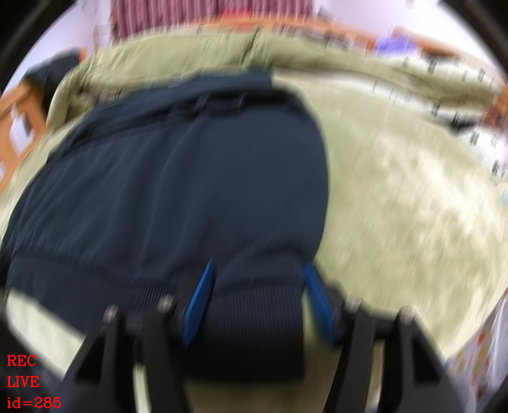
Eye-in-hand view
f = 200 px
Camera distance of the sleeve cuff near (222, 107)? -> around 236 mm
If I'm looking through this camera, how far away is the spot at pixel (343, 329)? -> around 65 mm
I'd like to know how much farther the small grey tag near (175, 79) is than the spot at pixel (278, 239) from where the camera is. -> around 321 mm
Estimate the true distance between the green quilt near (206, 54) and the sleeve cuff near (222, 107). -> around 488 mm
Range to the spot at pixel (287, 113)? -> around 237 mm
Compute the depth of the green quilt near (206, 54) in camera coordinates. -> around 481 mm
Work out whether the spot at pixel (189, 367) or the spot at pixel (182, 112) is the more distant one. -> the spot at pixel (182, 112)
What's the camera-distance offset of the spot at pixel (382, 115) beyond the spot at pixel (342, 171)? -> around 114 mm
